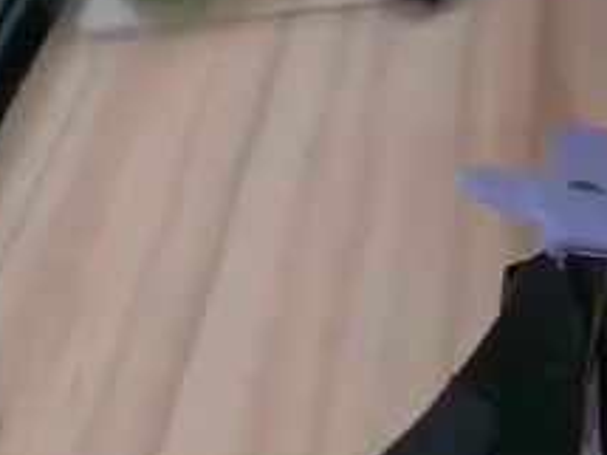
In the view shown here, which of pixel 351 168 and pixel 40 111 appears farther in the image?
pixel 40 111

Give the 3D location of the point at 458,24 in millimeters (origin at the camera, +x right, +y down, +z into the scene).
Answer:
(68, -89, 394)

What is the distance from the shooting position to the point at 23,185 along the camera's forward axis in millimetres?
430

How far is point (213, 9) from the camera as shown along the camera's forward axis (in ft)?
1.496

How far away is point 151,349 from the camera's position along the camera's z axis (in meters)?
0.354

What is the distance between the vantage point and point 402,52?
396 mm

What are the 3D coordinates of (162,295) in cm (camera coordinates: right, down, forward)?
(-5.1, 2.5, 36.6)

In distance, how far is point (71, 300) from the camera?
38.0 cm

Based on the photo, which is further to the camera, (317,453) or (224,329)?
(224,329)

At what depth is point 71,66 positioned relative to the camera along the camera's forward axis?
467mm

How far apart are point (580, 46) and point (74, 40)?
252mm

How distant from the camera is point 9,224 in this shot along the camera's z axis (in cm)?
41.8

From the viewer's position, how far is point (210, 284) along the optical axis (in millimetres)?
361

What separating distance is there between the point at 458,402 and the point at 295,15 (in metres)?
0.381

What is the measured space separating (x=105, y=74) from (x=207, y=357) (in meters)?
0.174

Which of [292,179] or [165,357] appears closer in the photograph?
[165,357]

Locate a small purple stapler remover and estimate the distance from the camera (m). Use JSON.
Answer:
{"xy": [568, 185], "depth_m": 0.113}

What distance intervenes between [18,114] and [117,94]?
4.9 cm
